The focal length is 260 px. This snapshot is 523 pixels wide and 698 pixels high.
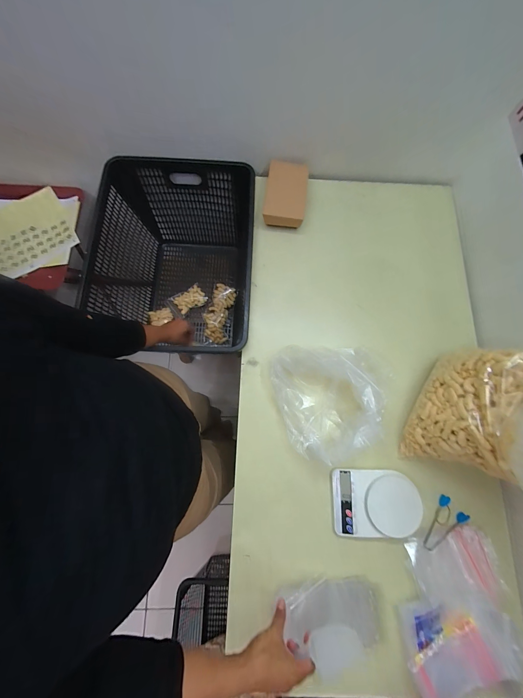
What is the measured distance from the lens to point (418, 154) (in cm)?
73.7

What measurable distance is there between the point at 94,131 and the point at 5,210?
39.3 cm

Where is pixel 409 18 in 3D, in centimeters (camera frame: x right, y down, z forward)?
(27.1, -60.5, 48.2)

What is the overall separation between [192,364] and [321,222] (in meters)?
0.935

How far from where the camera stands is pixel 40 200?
838 millimetres

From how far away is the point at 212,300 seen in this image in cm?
97.7

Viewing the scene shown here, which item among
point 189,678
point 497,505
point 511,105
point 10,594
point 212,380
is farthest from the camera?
point 212,380

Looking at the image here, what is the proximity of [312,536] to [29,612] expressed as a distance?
20.82 inches

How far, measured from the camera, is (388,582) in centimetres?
53.7

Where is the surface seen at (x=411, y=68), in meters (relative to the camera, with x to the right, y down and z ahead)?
(0.317, -0.593, 0.557)

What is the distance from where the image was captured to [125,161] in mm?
765

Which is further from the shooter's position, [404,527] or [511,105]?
[511,105]

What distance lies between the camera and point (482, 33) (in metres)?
0.504

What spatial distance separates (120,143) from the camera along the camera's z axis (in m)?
0.763

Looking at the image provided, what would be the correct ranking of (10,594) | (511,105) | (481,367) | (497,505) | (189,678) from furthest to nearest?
(511,105) → (497,505) → (481,367) → (189,678) → (10,594)

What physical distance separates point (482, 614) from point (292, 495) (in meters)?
0.396

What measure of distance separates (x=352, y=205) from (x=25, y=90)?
2.968 ft

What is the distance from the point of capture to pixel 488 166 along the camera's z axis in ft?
2.369

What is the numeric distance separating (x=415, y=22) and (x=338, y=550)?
1038 mm

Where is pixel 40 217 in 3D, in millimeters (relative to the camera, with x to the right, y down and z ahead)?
(-696, -413, 828)

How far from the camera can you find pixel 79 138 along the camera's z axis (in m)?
0.755

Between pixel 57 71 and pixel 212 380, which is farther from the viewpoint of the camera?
pixel 212 380

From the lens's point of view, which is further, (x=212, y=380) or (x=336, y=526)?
(x=212, y=380)
